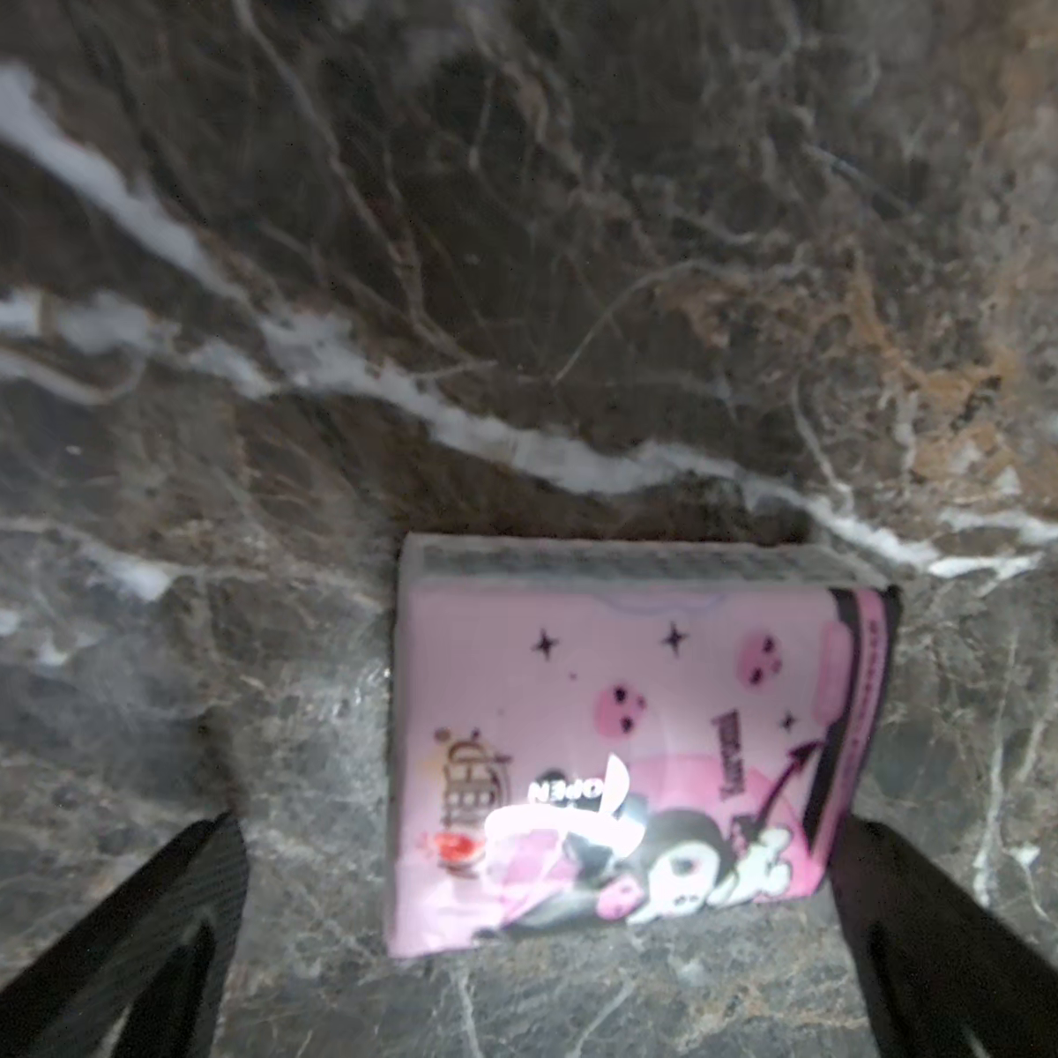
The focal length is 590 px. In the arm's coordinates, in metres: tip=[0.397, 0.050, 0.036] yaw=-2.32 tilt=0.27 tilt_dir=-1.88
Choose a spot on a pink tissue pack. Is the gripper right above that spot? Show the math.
Pink tissue pack: pixel (635, 734)
Where the gripper would land: (550, 848)
Error right in the image ≈ 0.010 m
Error up in the image ≈ 0.028 m
Image right, in the arm's axes = (cos(yaw), sin(yaw)) = (cos(-2.32), sin(-2.32)) = (-0.681, -0.732)
Image up, in the arm's axes = (-sin(yaw), cos(yaw)) = (0.732, -0.681)
Move = error right × image right + error up × image up = 0.010 × (-0.681, -0.732) + 0.028 × (0.732, -0.681) = (0.014, -0.026) m
Goal = tip + move = (0.397, 0.050) + (0.014, -0.026) = (0.411, 0.024) m
Distance to move = √(0.014² + (-0.026)²) = 0.030 m
Lined up (within 0.02 m)? 0.030 ≥ 0.02, so no
